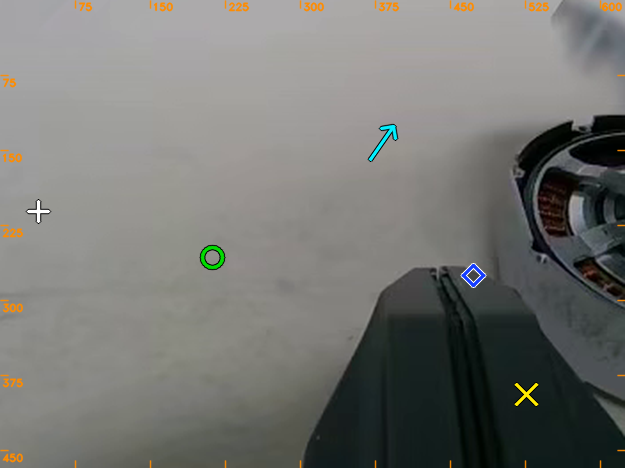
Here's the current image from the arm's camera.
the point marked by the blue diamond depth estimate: 9.0 cm
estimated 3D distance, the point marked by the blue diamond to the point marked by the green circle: 10.9 cm
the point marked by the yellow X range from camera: 6.6 cm
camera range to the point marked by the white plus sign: 20.3 cm
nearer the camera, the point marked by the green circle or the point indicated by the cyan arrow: the point marked by the green circle
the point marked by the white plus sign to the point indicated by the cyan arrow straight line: 11.3 cm
